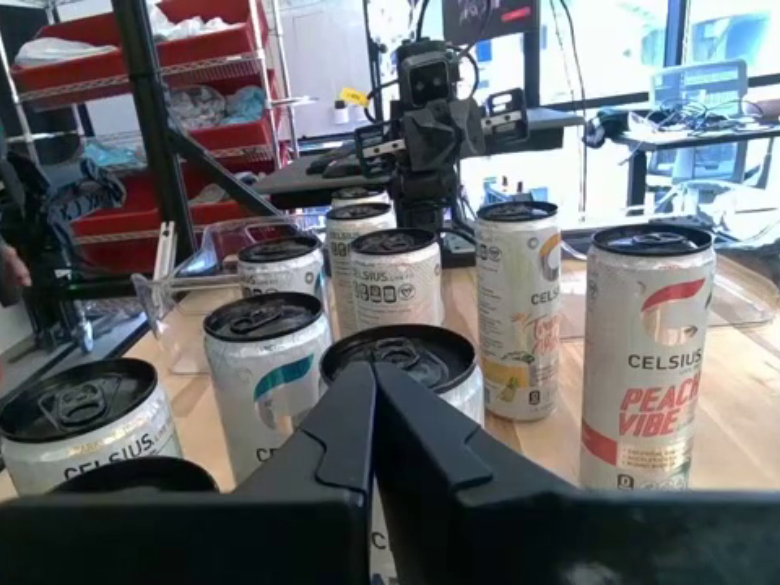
finger-to-cans at (398, 348) gap (millimetres) = 84
